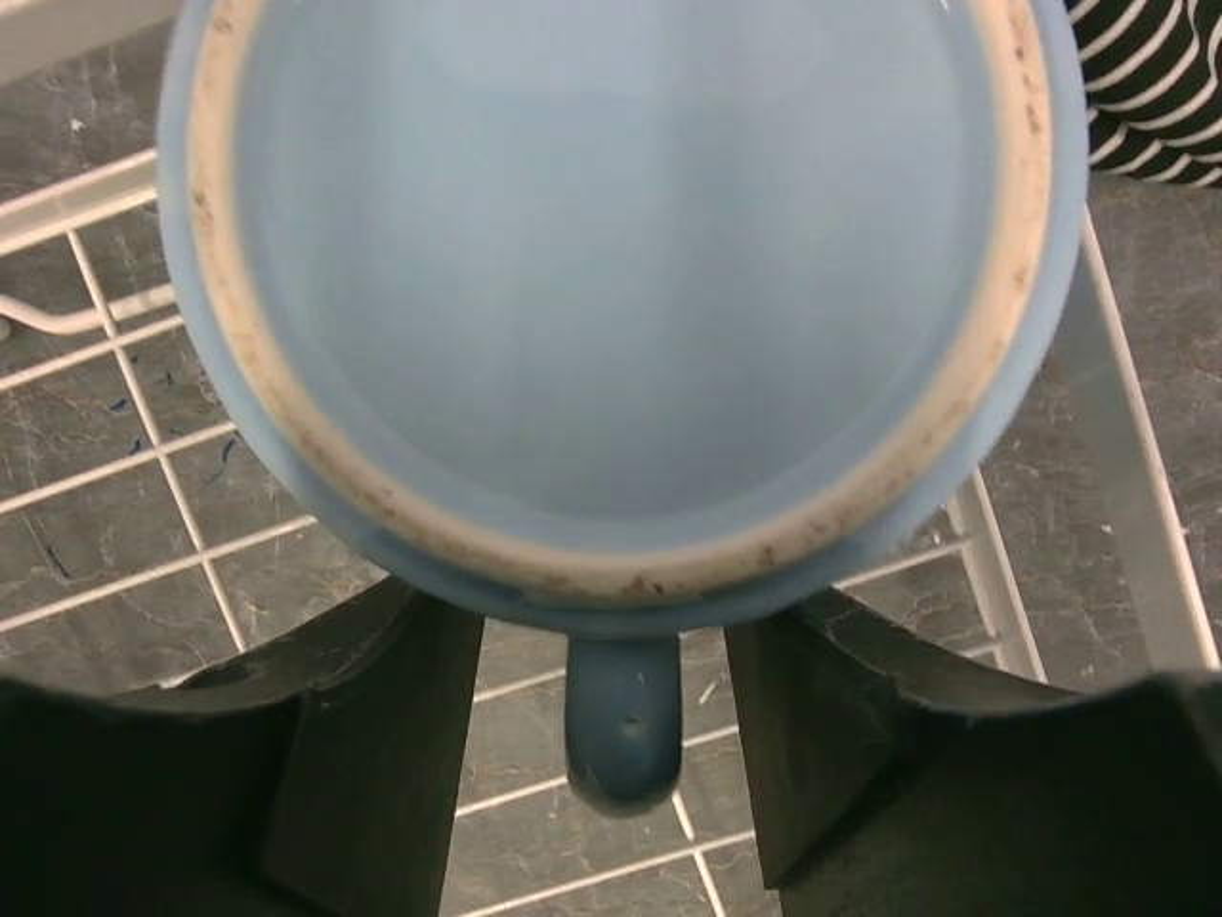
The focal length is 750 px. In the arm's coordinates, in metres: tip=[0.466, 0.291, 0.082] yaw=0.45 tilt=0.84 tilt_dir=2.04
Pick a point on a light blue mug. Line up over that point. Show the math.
Light blue mug: at (631, 268)
Where the gripper would land: (601, 545)
Gap right in the picture ≈ 0.005 m
Gap up in the picture ≈ 0.041 m
Picture right, in the arm's axes = (cos(yaw), sin(yaw)) = (cos(0.45), sin(0.45)) = (0.900, 0.435)
Picture up, in the arm's axes = (-sin(yaw), cos(yaw)) = (-0.435, 0.900)
Move = gap right × picture right + gap up × picture up = 0.005 × (0.900, 0.435) + 0.041 × (-0.435, 0.900) = (-0.013, 0.039) m
Goal = tip + move = (0.466, 0.291) + (-0.013, 0.039) = (0.453, 0.330) m
Length of the move = √((-0.013)² + 0.039²) = 0.041 m
Lined up before moving (within 0.02 m)? 0.041 ≥ 0.02, so no
